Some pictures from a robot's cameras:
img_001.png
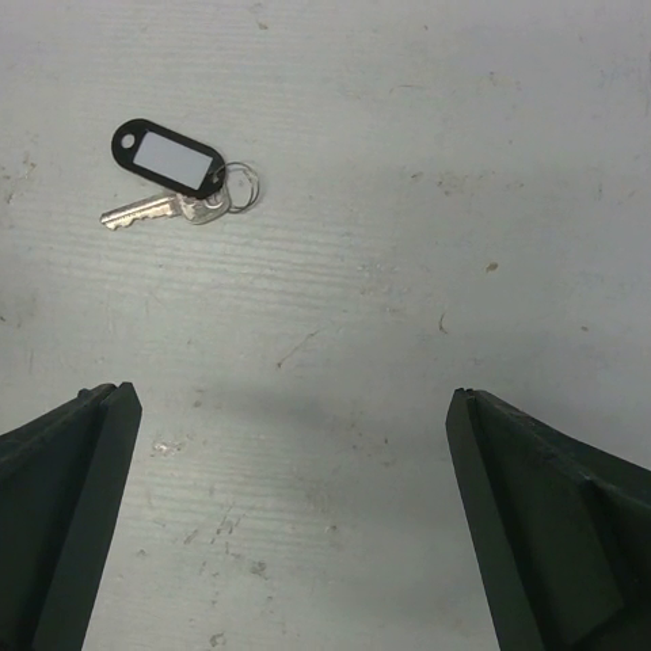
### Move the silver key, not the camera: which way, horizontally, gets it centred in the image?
Right.

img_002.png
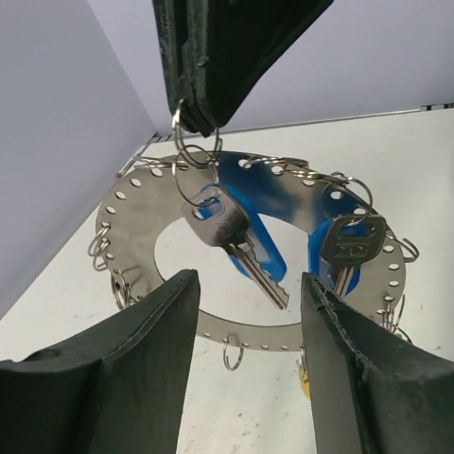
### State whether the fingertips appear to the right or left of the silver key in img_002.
Left.

